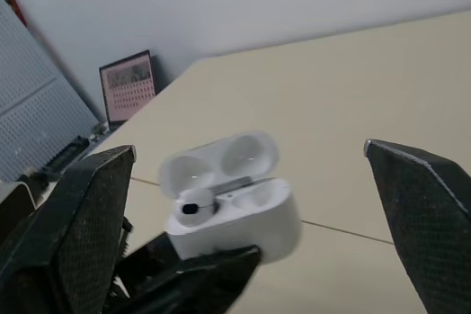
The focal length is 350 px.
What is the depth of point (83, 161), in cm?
8.4
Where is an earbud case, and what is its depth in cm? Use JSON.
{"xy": [255, 214], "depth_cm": 12.7}
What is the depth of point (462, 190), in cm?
6.7
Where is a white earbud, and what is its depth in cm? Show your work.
Position in the image: (196, 205)
Endpoints: (175, 207), (216, 207)
Apparent span = 216 - 175 = 41 px
Real span ≈ 1.6 cm
Depth = focal length · real span / apparent span = 350 · 1.6 / 41 = 13.7 cm
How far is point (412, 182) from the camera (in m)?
0.079
